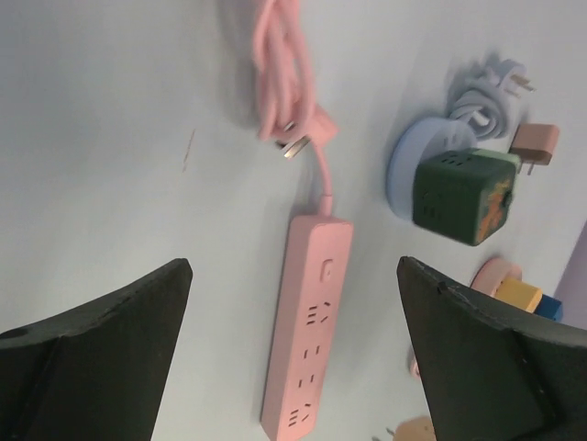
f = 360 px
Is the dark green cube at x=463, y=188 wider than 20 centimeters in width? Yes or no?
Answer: No
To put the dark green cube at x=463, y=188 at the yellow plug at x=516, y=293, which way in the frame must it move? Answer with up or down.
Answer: Down
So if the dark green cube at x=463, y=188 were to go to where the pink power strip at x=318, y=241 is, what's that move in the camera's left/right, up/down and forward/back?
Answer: Left: 10.4 centimeters / down: 3.8 centimeters / forward: 0.1 centimeters
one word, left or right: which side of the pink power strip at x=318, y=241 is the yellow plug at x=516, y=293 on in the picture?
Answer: Right
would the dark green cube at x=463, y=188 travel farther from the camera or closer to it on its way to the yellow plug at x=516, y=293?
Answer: Farther
